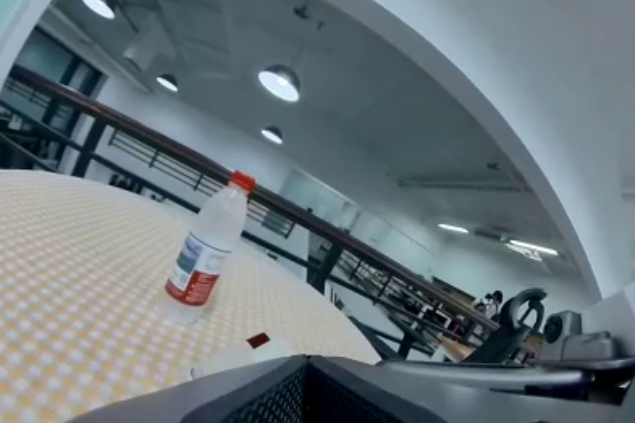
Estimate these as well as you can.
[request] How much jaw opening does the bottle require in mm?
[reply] Around 62 mm.
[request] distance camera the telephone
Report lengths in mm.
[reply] Around 178 mm.
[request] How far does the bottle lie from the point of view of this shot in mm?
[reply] Around 292 mm.
